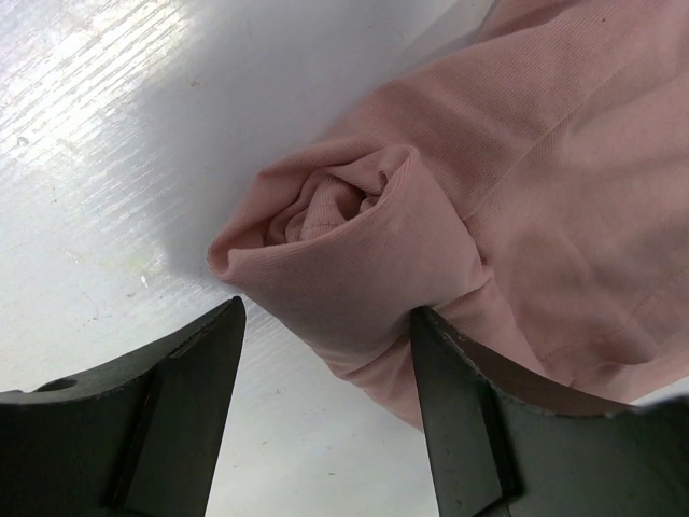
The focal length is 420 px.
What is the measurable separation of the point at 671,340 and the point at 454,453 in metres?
0.176

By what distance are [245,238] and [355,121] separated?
0.051m

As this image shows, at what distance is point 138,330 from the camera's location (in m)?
0.158

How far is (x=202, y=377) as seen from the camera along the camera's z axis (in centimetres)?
10.7

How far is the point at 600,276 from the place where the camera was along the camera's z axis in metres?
0.181

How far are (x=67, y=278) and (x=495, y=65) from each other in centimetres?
15.0

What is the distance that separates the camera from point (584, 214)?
0.535 feet

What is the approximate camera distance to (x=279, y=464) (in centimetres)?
22.1

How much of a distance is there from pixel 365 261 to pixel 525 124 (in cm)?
6.0

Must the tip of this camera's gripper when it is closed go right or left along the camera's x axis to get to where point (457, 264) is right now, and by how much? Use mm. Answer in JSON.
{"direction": "right", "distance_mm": 43}

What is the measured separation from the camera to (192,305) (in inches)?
6.19

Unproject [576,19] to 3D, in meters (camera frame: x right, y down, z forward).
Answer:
(0.061, -0.063, 0.110)

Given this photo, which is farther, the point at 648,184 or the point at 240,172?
the point at 648,184

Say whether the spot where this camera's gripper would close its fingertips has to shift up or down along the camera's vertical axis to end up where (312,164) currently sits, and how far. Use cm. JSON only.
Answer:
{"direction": "up", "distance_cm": 4.8}

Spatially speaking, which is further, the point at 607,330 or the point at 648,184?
the point at 607,330

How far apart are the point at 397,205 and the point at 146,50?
3.13 inches

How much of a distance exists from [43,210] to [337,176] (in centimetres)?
9.1

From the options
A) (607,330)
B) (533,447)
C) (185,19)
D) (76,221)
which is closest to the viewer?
(533,447)

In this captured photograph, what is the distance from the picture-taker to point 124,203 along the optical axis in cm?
13.2

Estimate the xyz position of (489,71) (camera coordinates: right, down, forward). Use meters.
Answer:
(0.040, -0.052, 0.115)

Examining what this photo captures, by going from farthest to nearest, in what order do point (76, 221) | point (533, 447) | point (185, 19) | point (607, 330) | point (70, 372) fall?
point (607, 330)
point (70, 372)
point (76, 221)
point (185, 19)
point (533, 447)

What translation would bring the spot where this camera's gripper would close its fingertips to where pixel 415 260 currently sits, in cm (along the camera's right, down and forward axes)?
(2.8, -1.8, -2.1)

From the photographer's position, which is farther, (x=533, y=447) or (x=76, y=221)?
(x=76, y=221)

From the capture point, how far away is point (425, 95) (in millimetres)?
123

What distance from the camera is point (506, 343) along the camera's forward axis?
0.546 ft

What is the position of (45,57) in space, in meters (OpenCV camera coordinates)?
(-0.077, -0.053, 0.108)

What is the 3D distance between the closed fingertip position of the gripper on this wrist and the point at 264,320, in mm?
33
